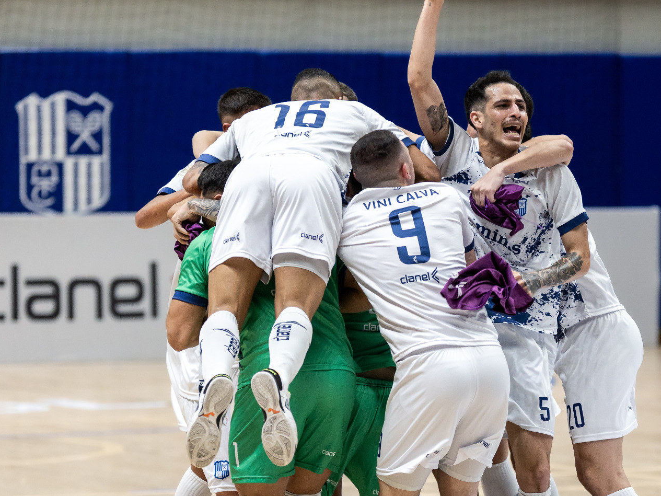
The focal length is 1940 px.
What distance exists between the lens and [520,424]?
29.6 ft

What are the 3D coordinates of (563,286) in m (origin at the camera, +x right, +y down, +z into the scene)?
(1.15, 0.19, 9.59)

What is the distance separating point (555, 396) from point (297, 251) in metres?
12.4

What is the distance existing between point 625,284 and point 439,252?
63.0 feet

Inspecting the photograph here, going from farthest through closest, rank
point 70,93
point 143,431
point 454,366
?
point 70,93, point 143,431, point 454,366

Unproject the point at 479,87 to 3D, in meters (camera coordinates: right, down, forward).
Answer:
(0.74, -0.79, 9.61)

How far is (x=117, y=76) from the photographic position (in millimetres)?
26825

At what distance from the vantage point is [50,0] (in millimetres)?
28046

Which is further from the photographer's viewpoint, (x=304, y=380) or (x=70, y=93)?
(x=70, y=93)

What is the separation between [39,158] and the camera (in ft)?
85.9

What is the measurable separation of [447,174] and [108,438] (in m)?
7.71

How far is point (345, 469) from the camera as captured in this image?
8861 millimetres

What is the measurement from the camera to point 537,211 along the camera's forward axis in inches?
361

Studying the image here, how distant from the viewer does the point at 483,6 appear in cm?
3006

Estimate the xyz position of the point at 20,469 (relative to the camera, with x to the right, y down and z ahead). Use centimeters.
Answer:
(-233, 167, 1458)

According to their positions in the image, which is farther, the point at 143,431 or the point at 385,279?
the point at 143,431

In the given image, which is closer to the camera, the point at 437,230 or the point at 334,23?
the point at 437,230

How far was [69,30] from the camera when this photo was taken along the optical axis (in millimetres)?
28112

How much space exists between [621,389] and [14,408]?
35.4 ft

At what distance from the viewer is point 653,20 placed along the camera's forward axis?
3070cm

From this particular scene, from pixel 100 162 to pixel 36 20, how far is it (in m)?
2.68

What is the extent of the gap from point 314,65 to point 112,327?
5.16 meters

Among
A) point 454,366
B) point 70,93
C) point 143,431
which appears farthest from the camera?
point 70,93
